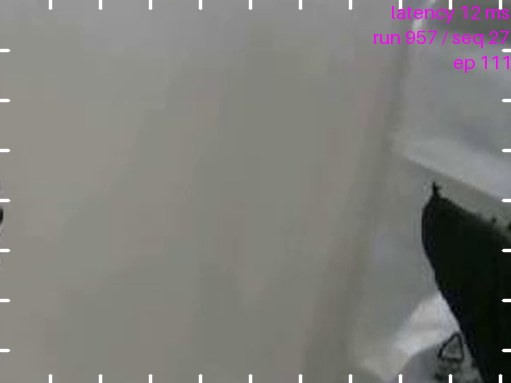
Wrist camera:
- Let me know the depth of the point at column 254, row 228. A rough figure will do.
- 410 mm
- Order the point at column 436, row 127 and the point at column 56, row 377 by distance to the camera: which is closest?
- the point at column 436, row 127
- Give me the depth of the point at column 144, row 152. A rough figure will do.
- 382 mm
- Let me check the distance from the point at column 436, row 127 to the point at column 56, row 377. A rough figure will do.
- 308 mm
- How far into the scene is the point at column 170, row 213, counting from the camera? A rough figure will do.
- 397 mm
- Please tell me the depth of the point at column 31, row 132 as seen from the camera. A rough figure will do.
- 365 mm
